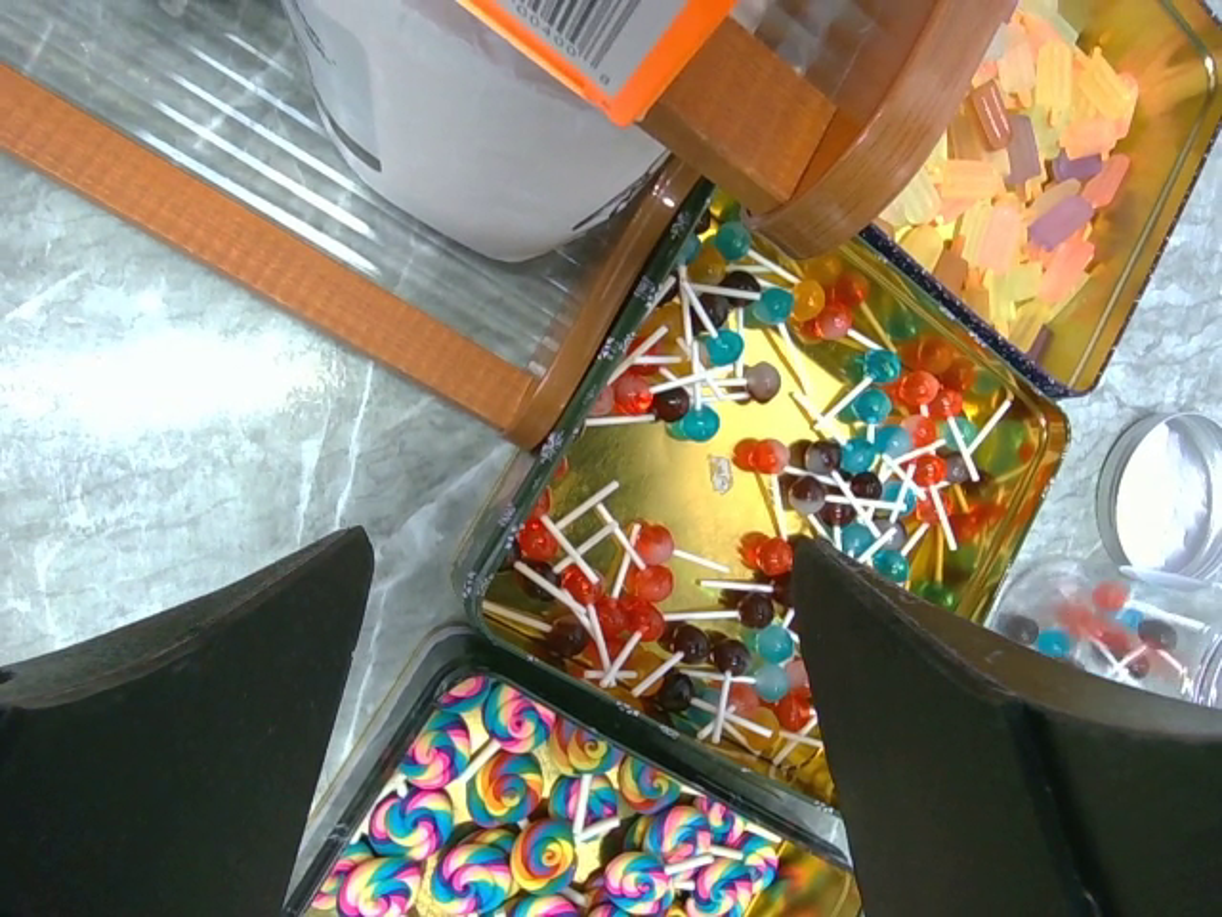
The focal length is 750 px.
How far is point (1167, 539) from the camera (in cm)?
36.9
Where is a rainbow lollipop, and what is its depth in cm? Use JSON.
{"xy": [379, 887], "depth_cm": 23.9}
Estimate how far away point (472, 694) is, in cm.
25.3
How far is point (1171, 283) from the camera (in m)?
0.37
